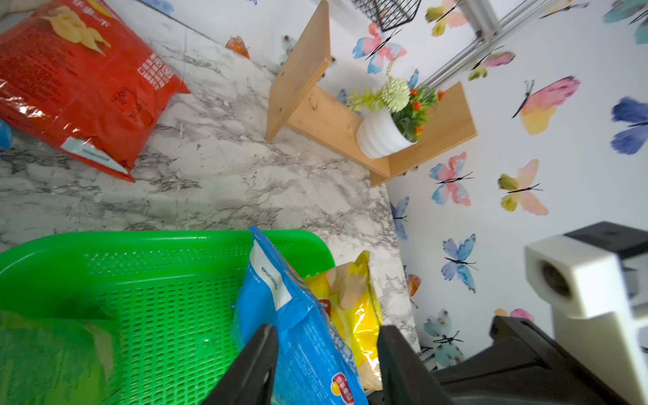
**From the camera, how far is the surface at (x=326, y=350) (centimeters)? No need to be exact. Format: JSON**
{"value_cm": 16}

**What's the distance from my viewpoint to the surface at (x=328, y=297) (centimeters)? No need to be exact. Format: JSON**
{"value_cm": 31}

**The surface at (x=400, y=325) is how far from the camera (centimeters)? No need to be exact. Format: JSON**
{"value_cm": 61}

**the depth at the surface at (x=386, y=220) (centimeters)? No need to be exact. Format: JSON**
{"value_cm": 71}

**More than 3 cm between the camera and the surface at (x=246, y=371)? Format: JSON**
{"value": true}

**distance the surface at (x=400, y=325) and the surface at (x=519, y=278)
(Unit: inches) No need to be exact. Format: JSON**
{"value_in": 12}

